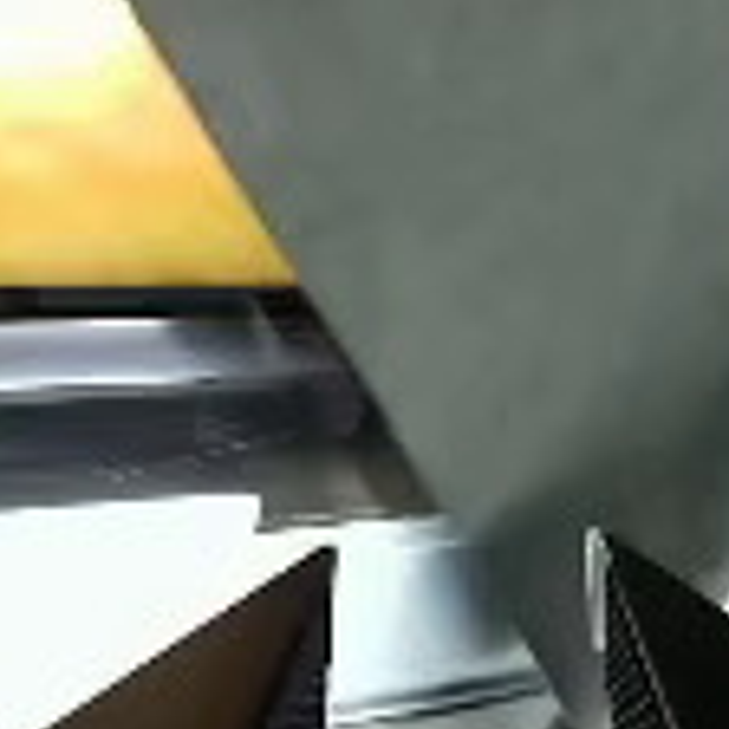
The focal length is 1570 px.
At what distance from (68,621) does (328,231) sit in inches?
2.66

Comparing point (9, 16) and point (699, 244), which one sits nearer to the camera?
point (9, 16)

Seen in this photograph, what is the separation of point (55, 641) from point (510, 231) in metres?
0.092

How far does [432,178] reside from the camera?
23.3 cm

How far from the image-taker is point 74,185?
20.1 cm

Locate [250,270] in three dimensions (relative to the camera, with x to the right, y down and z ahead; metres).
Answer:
(-0.016, -0.013, 0.223)

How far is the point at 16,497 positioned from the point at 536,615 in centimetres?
10.7

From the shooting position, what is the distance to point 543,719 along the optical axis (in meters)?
0.295

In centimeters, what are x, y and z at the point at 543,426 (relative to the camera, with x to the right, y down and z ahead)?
(3.1, 1.1, 26.7)

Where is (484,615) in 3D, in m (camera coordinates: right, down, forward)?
(0.021, 0.044, 0.271)

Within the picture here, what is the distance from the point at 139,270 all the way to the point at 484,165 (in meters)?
0.056

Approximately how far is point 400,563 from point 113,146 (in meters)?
0.088

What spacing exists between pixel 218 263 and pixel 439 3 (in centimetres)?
4.7

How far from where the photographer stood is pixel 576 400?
268 mm

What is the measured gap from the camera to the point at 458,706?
28.2cm

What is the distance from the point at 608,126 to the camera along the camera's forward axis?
242mm

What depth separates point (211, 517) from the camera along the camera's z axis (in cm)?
23.3

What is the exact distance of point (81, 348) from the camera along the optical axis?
0.700ft

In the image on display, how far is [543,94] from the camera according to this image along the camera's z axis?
0.764ft
